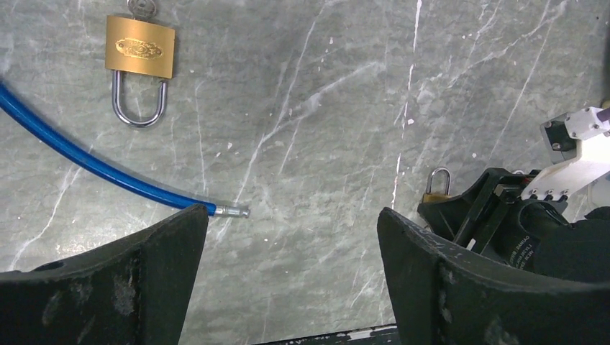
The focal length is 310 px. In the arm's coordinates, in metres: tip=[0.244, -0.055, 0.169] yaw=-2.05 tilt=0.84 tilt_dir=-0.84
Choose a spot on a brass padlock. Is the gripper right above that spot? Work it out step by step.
Brass padlock: at (140, 41)
Going straight down, the gripper lands at: (236, 174)
Offset right in the picture ≈ -0.076 m
Offset up in the picture ≈ 0.109 m
Picture right, in the arm's axes = (cos(yaw), sin(yaw)) = (cos(-2.05), sin(-2.05)) = (-0.461, -0.887)
Picture up, in the arm's axes = (-sin(yaw), cos(yaw)) = (0.887, -0.461)
Move = offset right · picture right + offset up · picture up = -0.076 · (-0.461, -0.887) + 0.109 · (0.887, -0.461) = (0.132, 0.017) m
New position = tip + move = (0.244, -0.055) + (0.132, 0.017) = (0.376, -0.038) m
Length of the move = √(0.132² + 0.017²) = 0.133 m
Lined up (within 0.02 m)? 0.133 ≥ 0.02, so no
